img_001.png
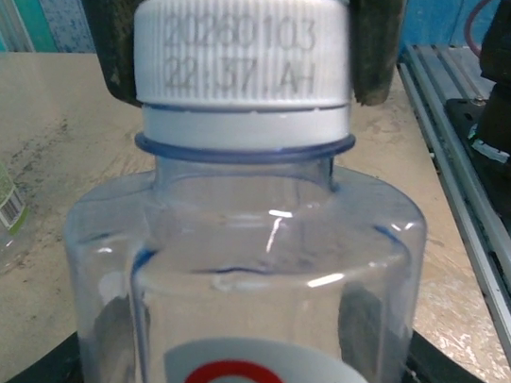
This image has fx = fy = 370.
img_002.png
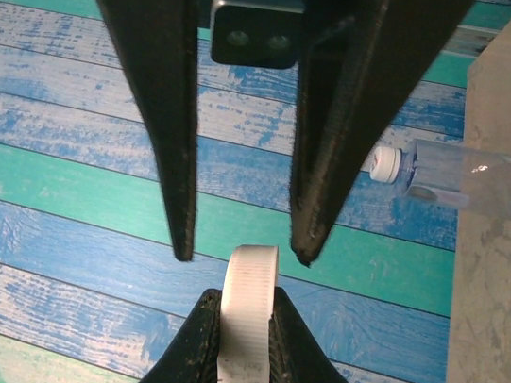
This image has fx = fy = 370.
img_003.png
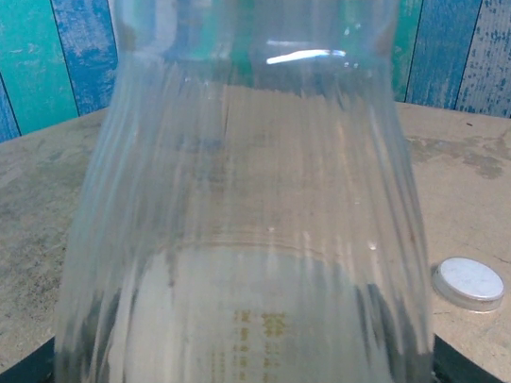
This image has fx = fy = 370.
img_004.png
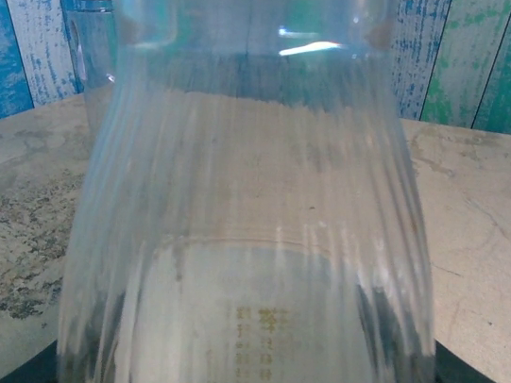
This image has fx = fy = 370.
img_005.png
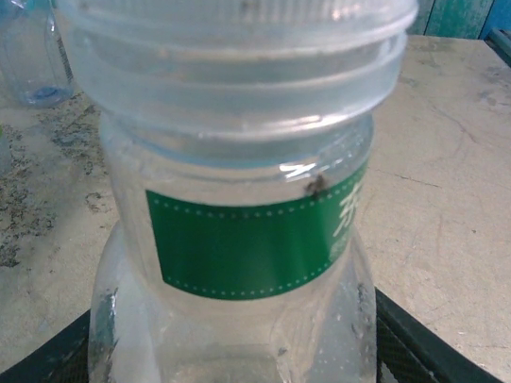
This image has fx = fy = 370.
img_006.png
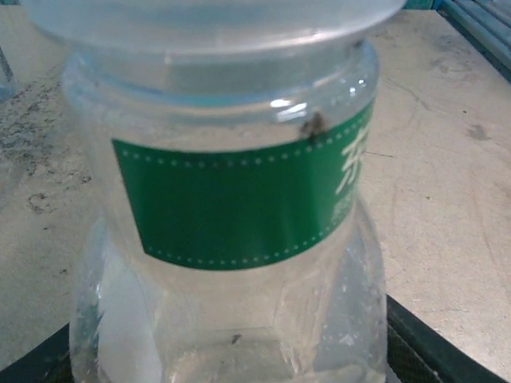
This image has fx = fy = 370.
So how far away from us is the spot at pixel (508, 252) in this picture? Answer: 19.6 cm
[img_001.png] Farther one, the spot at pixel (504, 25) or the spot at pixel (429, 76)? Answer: The spot at pixel (429, 76)
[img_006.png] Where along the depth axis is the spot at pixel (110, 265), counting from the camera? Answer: 18.6 cm
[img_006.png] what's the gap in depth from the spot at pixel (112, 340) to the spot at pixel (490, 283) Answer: 10.0 cm
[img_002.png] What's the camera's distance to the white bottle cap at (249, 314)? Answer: 7.8 cm
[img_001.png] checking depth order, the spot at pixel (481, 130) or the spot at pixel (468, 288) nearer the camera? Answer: The spot at pixel (468, 288)
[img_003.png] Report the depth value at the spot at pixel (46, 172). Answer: 39.2 cm
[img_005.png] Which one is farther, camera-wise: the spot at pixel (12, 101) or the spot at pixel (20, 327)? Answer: The spot at pixel (12, 101)
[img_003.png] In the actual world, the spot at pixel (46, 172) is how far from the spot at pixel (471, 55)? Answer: 63.3 cm
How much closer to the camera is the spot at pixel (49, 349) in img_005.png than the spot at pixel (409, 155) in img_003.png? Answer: 36.9 cm
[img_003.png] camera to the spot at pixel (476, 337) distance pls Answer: 21.9 cm
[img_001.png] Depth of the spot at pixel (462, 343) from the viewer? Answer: 23.9 cm
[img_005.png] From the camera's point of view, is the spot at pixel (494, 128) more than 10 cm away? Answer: Yes
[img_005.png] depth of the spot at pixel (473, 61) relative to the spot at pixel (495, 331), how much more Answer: 27.6 cm
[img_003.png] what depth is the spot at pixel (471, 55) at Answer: 58.3 cm
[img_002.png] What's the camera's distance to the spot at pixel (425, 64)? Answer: 6.9 cm
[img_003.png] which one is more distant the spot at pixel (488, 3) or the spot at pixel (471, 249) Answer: The spot at pixel (488, 3)
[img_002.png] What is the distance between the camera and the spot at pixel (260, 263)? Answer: 8.6 cm
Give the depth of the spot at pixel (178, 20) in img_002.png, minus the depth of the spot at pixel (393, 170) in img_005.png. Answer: -21.4 cm
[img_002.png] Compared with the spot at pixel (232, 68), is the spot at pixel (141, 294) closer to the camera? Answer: Yes
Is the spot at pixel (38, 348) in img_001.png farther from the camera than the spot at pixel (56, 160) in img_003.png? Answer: No
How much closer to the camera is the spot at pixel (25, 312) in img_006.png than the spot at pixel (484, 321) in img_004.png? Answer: 7.1 cm
